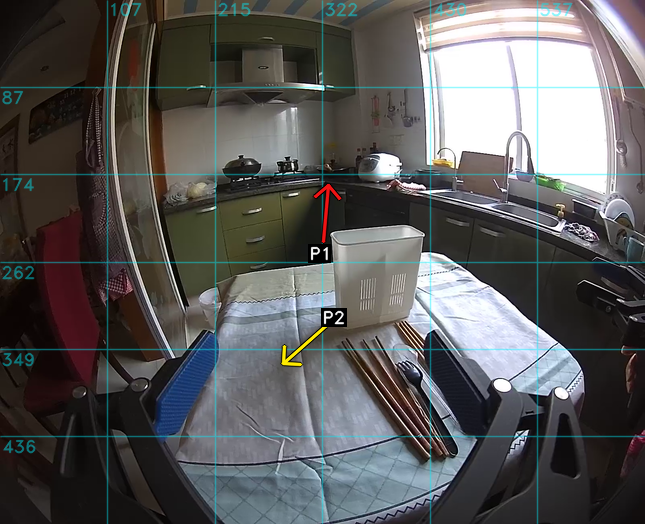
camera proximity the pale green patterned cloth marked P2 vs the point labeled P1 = The pale green patterned cloth marked P2
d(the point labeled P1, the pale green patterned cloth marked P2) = 1781 mm
